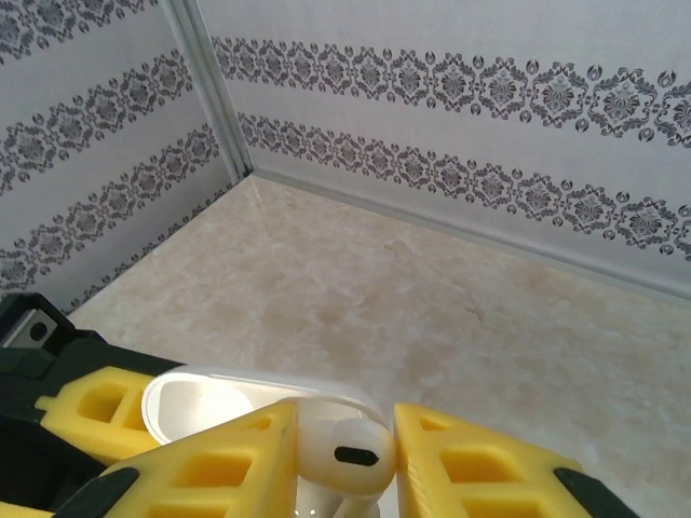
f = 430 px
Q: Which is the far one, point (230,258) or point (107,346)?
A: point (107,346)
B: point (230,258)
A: B
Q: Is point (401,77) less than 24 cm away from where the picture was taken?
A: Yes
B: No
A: B
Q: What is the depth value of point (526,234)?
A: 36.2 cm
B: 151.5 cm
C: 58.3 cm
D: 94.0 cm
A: C
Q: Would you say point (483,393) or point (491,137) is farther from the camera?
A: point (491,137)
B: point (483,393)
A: A
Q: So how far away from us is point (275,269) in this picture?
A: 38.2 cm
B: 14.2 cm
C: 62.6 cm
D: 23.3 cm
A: C
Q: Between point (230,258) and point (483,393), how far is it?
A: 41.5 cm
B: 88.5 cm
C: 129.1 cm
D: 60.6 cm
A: A
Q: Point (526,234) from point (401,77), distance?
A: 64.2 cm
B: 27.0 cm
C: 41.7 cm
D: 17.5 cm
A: B
